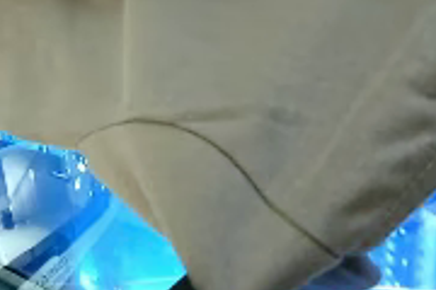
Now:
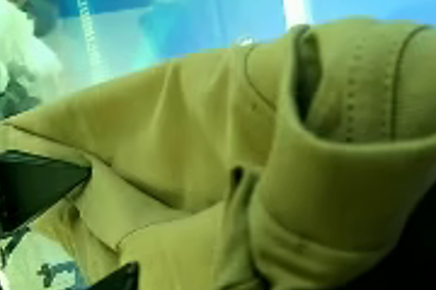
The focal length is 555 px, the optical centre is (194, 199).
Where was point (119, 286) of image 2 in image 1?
on the gripper
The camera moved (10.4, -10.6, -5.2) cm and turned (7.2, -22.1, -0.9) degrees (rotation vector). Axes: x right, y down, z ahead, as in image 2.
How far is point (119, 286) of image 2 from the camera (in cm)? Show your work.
Same point in image 1: it moves with the camera, so can't triangulate
Depth ~ 14.5 cm
